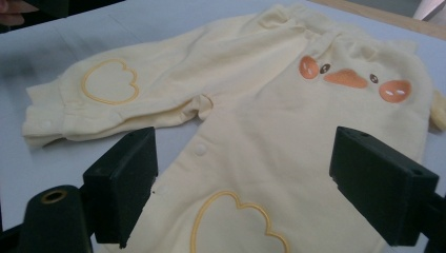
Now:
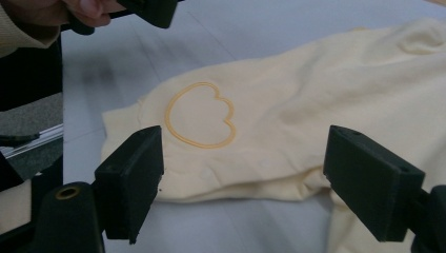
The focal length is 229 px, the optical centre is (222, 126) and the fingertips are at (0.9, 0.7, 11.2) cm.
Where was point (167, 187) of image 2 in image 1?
[82, 126]
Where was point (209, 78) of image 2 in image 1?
[118, 56]
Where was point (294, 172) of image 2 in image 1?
[175, 105]
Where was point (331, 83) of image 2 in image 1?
[208, 50]
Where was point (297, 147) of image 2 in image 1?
[181, 92]
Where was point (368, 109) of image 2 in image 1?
[235, 65]
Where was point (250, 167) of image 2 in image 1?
[145, 107]
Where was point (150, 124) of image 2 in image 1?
[69, 92]
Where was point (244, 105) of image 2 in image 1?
[145, 72]
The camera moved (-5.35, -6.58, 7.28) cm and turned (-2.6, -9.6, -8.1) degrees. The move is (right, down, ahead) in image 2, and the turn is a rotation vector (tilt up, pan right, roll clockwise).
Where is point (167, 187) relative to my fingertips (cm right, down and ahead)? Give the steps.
In image 1: (82, 126)
Lens distortion: small
With the camera's turn undone = (82, 126) rotated by (2.6, 9.6, 8.1) degrees = (132, 100)
Parallax in y = 100 - 187 = -87 px
Pixels from centre = 100 - 126 = -26 px
Depth = (focal length * move down - pixels from centre * move ahead) / parallax = (229 * (-6.58) - (-26) * 7.28) / (-87) = (-1506.82 - (-189.28)) / (-87) = -1317.54 / (-87) = 15.1 cm
Right of the camera = (x - centre x) * depth / focal length = (167 - 222) * 15.1 / 229 = -3.6 cm
Down from the camera = (y - centre y) * depth / focal length = (187 - 126) * 15.1 / 229 = 4.0 cm
Offset = (right, down, depth) - fingertips = (-3.6, 4.0, 15.1) - (0.9, 0.7, 11.2) = (-4.5, 3.3, 3.9) cm
Between the fingers? no
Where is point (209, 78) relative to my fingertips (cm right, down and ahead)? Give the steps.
In image 1: (118, 56)
Lens distortion: small
With the camera's turn undone = (118, 56) rotated by (2.6, 9.6, 8.1) degrees = (171, 38)
Parallax in y = 38 - 78 = -40 px
Pixels from centre = 38 - 126 = -88 px
Depth = (focal length * move down - pixels from centre * move ahead) / parallax = (229 * (-6.58) - (-88) * 7.28) / (-40) = (-1506.82 - (-640.64)) / (-40) = -866.18 / (-40) = 21.7 cm
Right of the camera = (x - centre x) * depth / focal length = (209 - 222) * 21.7 / 229 = -1.2 cm
Down from the camera = (y - centre y) * depth / focal length = (78 - 126) * 21.7 / 229 = -4.5 cm
Offset = (right, down, depth) - fingertips = (-1.2, -4.5, 21.7) - (0.9, 0.7, 11.2) = (-2.1, -5.2, 10.5) cm
Between the fingers? no
